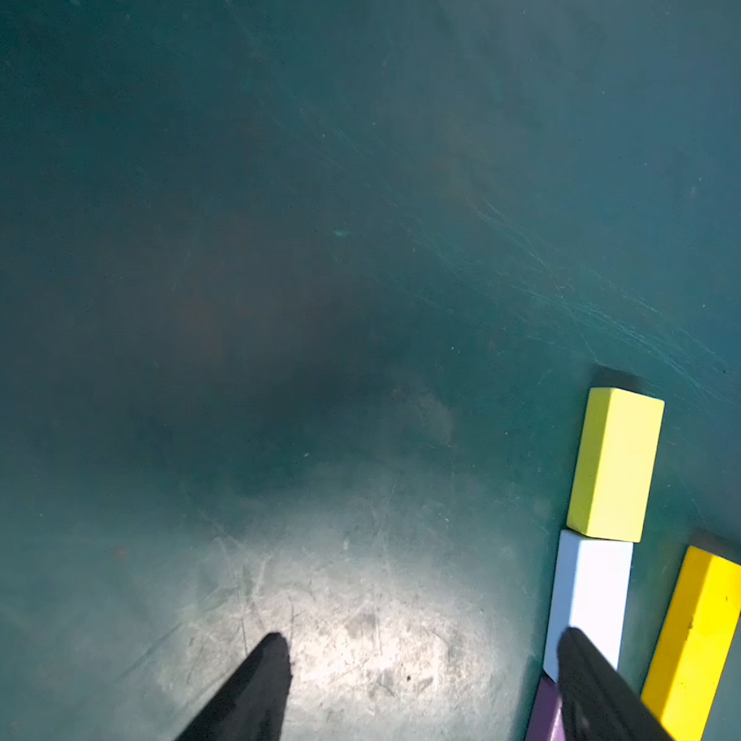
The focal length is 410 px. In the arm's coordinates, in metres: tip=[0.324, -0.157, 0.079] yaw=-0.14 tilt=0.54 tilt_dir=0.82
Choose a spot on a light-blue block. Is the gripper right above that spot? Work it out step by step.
Light-blue block: pixel (588, 590)
Where the gripper would land: (366, 530)
Gap right in the picture ≈ 0.090 m
Gap up in the picture ≈ -0.029 m
Picture right, in the arm's axes = (cos(yaw), sin(yaw)) = (cos(-0.14), sin(-0.14)) = (0.990, -0.140)
Picture up, in the arm's axes = (-sin(yaw), cos(yaw)) = (0.140, 0.990)
Move = gap right × picture right + gap up × picture up = 0.090 × (0.990, -0.140) + (-0.029) × (0.140, 0.990) = (0.085, -0.041) m
New position = tip + move = (0.324, -0.157) + (0.085, -0.041) = (0.409, -0.198) m
Distance to move = √(0.085² + (-0.041)²) = 0.094 m
Lined up (within 0.02 m)? 0.094 ≥ 0.02, so no
